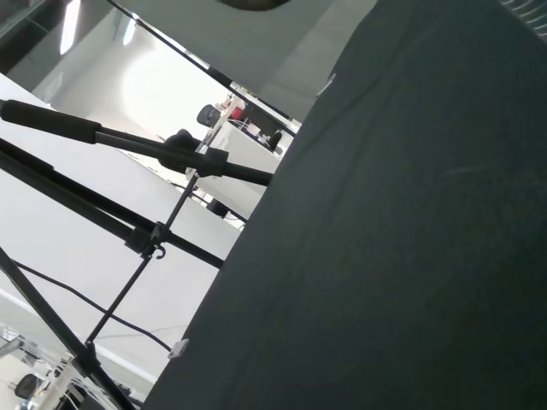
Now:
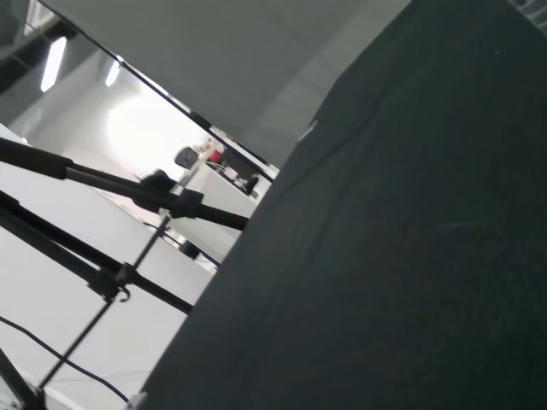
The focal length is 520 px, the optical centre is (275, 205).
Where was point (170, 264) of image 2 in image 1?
[200, 222]
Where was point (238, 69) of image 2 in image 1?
[254, 21]
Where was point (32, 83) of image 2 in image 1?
[51, 46]
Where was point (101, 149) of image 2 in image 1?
[122, 111]
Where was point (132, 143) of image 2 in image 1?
[153, 103]
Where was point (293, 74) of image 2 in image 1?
[311, 23]
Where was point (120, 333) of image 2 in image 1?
[156, 288]
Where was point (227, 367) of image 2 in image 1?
[260, 310]
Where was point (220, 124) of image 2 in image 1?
[241, 80]
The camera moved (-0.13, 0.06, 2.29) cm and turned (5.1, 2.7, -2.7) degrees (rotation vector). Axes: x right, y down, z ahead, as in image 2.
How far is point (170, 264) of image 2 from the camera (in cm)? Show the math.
Match in image 1: (200, 222)
Lens distortion: small
Without the rotation = (200, 222) rotated by (-5.1, -2.7, 2.7) degrees = (172, 265)
Shift in x = 172 - 170 = 2 px, too small to triangulate
Estimated depth ≈ 239.7 cm
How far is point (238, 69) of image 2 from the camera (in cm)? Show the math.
Match in image 1: (254, 21)
Lens distortion: small
Without the rotation = (254, 21) rotated by (-5.1, -2.7, 2.7) degrees = (238, 70)
Shift in y = 70 - 69 = 1 px, too small to triangulate
Estimated depth ≈ 217.0 cm
